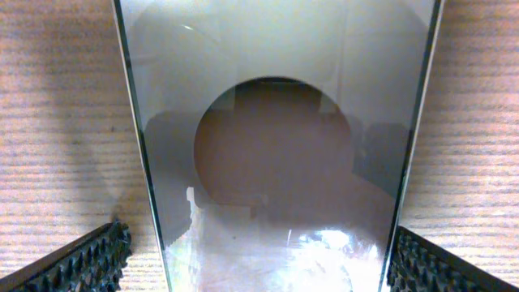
Question: How far left/right must the TCP travel to sit in line with the phone at pixel (278,83)? Answer in a sentence.
Answer: I'd say 0.6cm to the right.

Question: How far should I advance the hand so its fingertips are level with the phone at pixel (278,83)? Answer in a sentence.
Answer: That'd be 0.7cm.

